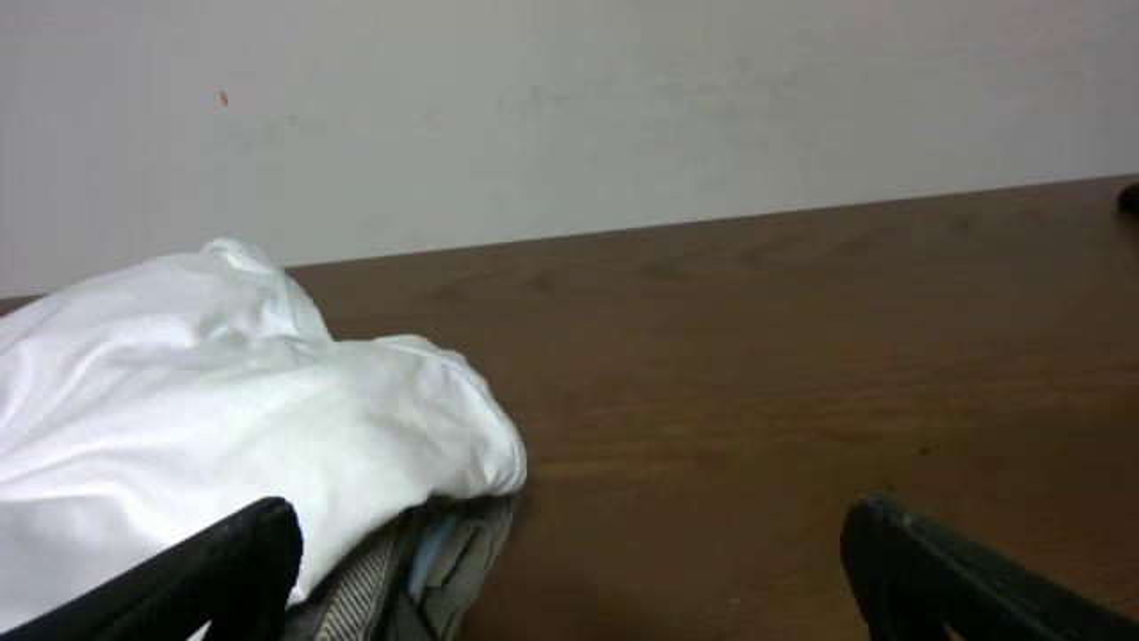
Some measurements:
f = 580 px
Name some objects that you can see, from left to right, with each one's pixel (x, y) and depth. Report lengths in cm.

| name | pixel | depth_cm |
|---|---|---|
| white cloth | [143, 406] | 22.2 |
| dark gray folded fabric | [415, 577] | 24.7 |

